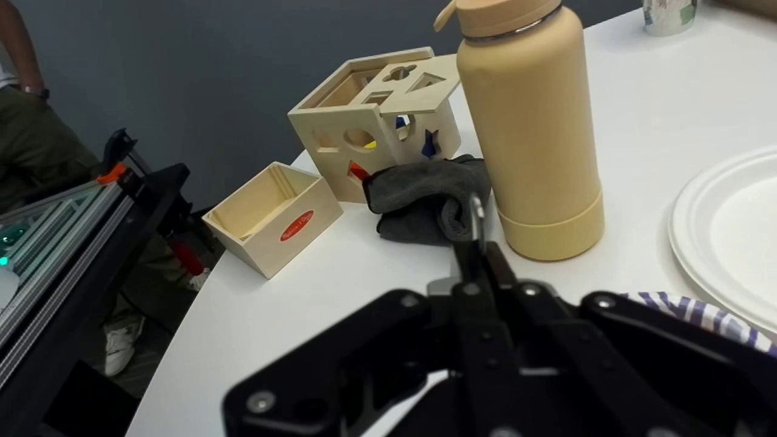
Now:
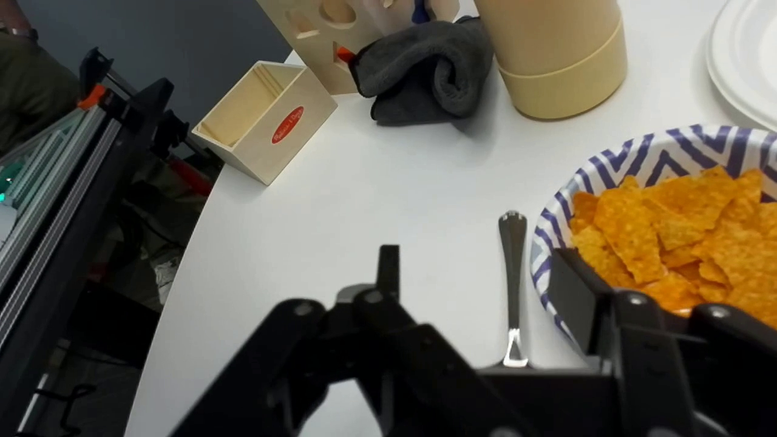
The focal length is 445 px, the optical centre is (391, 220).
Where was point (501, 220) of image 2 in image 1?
hidden
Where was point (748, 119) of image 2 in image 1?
[703, 291]
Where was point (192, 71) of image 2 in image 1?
[191, 144]
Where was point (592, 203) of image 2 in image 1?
hidden
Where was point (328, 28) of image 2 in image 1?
[347, 149]
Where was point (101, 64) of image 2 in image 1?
[125, 144]
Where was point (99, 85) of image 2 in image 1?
[121, 163]
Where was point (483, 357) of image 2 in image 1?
out of view
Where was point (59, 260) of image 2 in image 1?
[52, 333]
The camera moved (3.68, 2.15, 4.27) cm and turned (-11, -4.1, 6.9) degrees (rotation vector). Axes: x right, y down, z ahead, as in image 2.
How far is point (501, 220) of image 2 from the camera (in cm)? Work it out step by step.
Same point in image 1: hidden, so can't triangulate
Estimated depth: about 32.9 cm
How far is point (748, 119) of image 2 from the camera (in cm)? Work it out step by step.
Same point in image 1: (703, 291)
Lens distortion: small
With the camera's turn undone = (703, 291) rotated by (11, 4.1, -6.9) degrees = (753, 165)
Disparity in y = 165 - 119 = 46 px
Pixels from centre = 165 - 220 = -55 px
Depth = (focal length * move down - pixels from centre * move ahead) / disparity = (445 * 2.15 - (-55) * 4.27) / 46 = (956.75 - (-234.85)) / 46 = 1191.6 / 46 = 25.9 cm
